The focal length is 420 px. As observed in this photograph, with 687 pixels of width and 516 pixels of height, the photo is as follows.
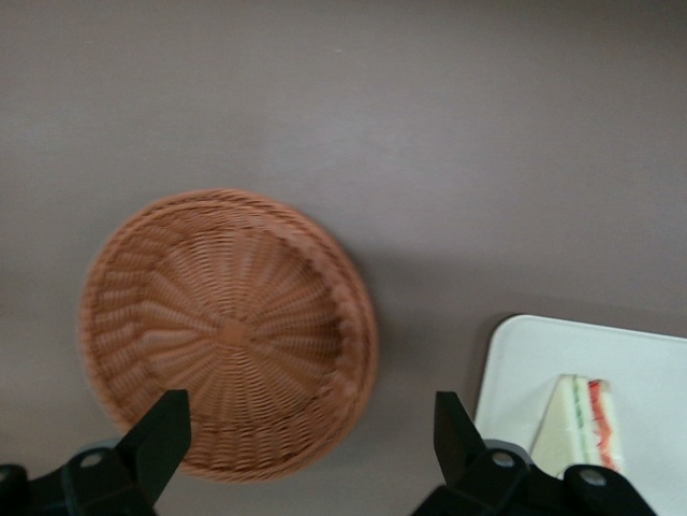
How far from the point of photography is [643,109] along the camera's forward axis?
39.1 cm

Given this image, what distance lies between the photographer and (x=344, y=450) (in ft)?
1.52

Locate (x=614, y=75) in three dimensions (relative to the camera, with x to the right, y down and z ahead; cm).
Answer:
(25.2, -17.6, 38.8)

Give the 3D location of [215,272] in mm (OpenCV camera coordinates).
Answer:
(-136, 9, 431)

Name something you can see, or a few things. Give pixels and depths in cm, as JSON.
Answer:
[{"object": "basket", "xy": [227, 334], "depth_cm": 44.0}, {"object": "tray", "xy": [644, 367], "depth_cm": 42.7}]

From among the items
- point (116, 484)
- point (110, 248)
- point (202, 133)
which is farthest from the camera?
point (202, 133)

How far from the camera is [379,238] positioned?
0.43 m

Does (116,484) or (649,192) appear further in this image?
(649,192)

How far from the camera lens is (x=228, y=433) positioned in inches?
17.69

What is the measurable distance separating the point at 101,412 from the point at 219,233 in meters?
0.26

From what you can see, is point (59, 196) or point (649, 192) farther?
point (59, 196)

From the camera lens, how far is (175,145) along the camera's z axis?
427 millimetres

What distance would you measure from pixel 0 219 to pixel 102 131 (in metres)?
0.15

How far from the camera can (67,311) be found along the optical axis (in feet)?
1.52

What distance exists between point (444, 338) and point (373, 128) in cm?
22.7

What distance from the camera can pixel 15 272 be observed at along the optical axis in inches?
18.14

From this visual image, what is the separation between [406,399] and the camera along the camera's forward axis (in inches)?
17.74

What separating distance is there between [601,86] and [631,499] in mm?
413
